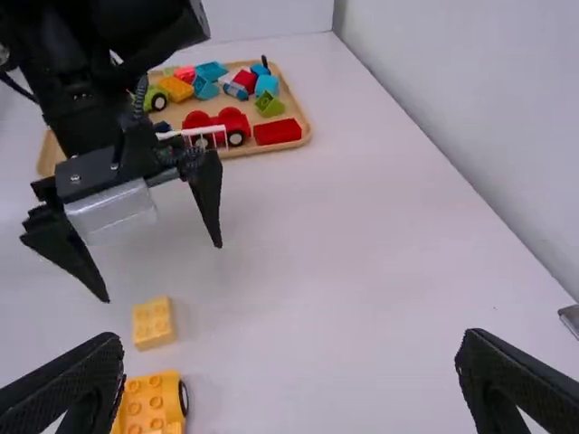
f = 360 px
Operator: In the camera's view, should the gripper head left or right to get from the green block at (268, 104) to the yellow block at (154, 327)?
Robot: left
Operator: Is a small rightward camera yaw a good way to centre the wooden tray at (175, 112)?
Robot: no
Operator: If y coordinates were measured upward from the bottom edge of the photo, which of the red block at (286, 130) or the yellow block at (154, 327) would have the smaller y?
Robot: the yellow block
Operator: Was the camera aimed too far left to have the wooden tray at (175, 112) centred?
Robot: no
Operator: For a viewer looking at a mirror reflection of this photo, which item sits on the right-hand side, the red block at (286, 130) or the yellow block at (154, 327)?
Robot: the yellow block
